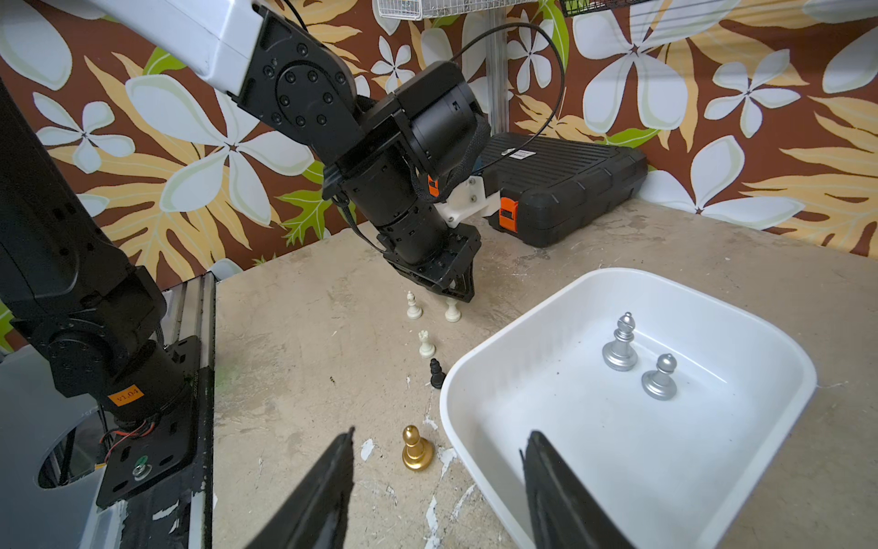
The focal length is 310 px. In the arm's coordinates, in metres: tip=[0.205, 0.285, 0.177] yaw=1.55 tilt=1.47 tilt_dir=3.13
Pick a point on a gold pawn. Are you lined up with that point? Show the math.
Gold pawn: at (419, 449)
Spot straight below the gripper: below the image
Gap right in the image ≈ -0.039 m
Gap up in the image ≈ 0.089 m
Image right, in the arm's axes = (cos(yaw), sin(yaw)) = (cos(1.55), sin(1.55)) = (0.021, 1.000)
Image up, in the arm's axes = (-sin(yaw), cos(yaw)) = (-1.000, 0.021)
Move = gap right × image right + gap up × image up = -0.039 × (0.021, 1.000) + 0.089 × (-1.000, 0.021) = (-0.090, -0.037) m
New position = tip + move = (0.205, 0.285) + (-0.090, -0.037) = (0.115, 0.248) m
Length of the move = √((-0.090)² + (-0.037)²) = 0.097 m
Lined up (within 0.02 m)? 0.097 ≥ 0.02, so no
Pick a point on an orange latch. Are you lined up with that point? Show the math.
Orange latch: at (507, 204)
Spot straight below the gripper: below the image
Gap right in the image ≈ 0.095 m
Gap up in the image ≈ 0.414 m
Image right, in the arm's axes = (cos(yaw), sin(yaw)) = (cos(1.55), sin(1.55)) = (0.021, 1.000)
Image up, in the arm's axes = (-sin(yaw), cos(yaw)) = (-1.000, 0.021)
Move = gap right × image right + gap up × image up = 0.095 × (0.021, 1.000) + 0.414 × (-1.000, 0.021) = (-0.412, 0.104) m
New position = tip + move = (0.205, 0.285) + (-0.412, 0.104) = (-0.207, 0.389) m
Length of the move = √((-0.412)² + 0.104²) = 0.425 m
Lined up (within 0.02 m)? 0.425 ≥ 0.02, so no
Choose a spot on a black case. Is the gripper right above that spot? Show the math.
Black case: at (559, 187)
Spot straight below the gripper: below the image
Gap right in the image ≈ 0.170 m
Gap up in the image ≈ 0.401 m
Image right, in the arm's axes = (cos(yaw), sin(yaw)) = (cos(1.55), sin(1.55)) = (0.021, 1.000)
Image up, in the arm's axes = (-sin(yaw), cos(yaw)) = (-1.000, 0.021)
Move = gap right × image right + gap up × image up = 0.170 × (0.021, 1.000) + 0.401 × (-1.000, 0.021) = (-0.397, 0.178) m
New position = tip + move = (0.205, 0.285) + (-0.397, 0.178) = (-0.192, 0.463) m
Length of the move = √((-0.397)² + 0.178²) = 0.435 m
Lined up (within 0.02 m)? 0.435 ≥ 0.02, so no
